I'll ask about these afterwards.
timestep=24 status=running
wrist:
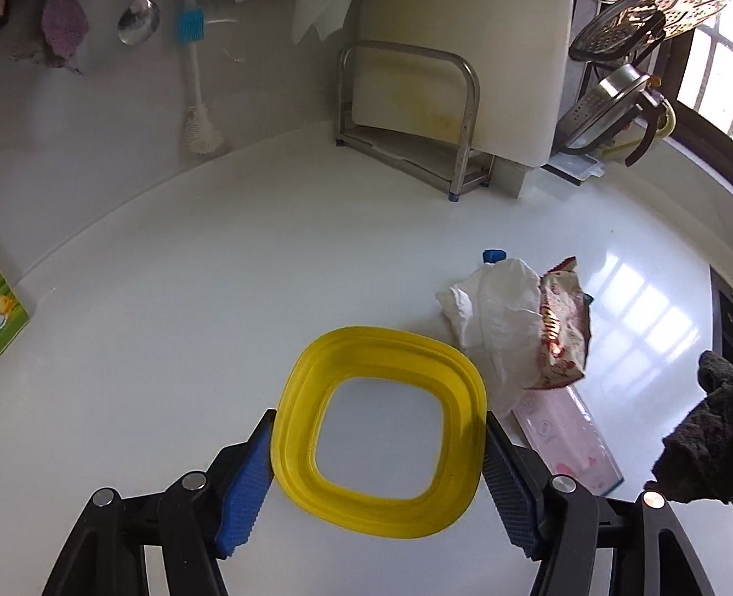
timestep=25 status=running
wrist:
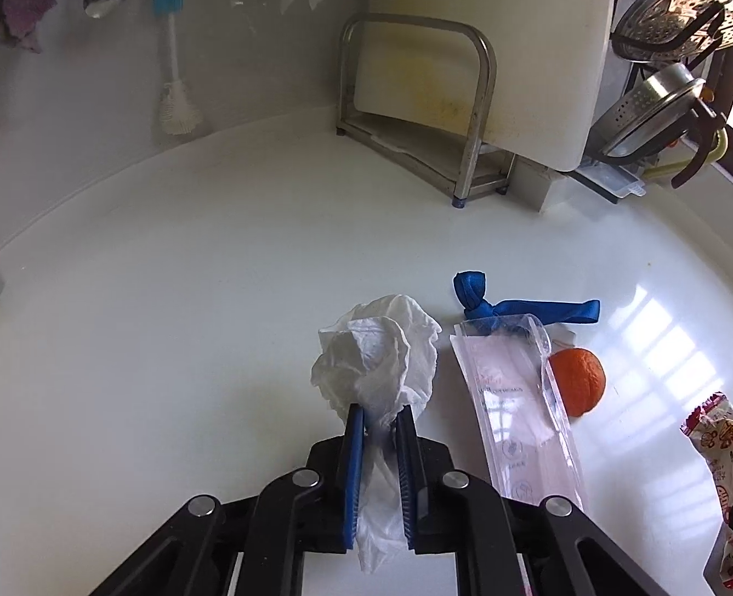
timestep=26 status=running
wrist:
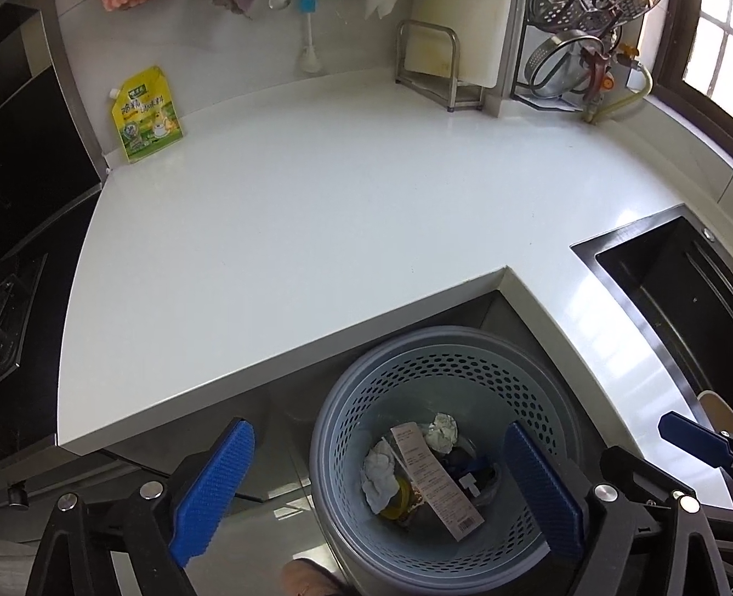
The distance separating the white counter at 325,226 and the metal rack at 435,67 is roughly 0.459 m.
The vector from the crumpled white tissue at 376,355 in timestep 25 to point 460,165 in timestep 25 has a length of 0.220 m.
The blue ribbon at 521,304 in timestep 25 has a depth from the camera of 0.197 m.
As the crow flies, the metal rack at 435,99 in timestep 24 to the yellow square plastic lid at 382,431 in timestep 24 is 0.334 m.
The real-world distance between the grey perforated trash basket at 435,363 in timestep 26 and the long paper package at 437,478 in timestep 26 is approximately 0.173 m.
